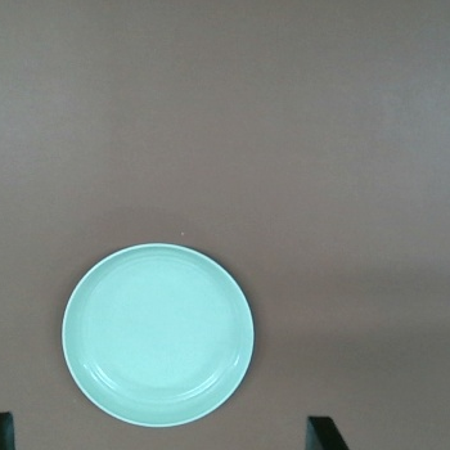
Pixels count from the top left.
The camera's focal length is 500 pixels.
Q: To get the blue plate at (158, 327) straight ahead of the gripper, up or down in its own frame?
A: Down.
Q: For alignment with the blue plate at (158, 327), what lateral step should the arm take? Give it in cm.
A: Left 2.7 cm.
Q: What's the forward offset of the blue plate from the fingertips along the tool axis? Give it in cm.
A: Approximately 36.7 cm.
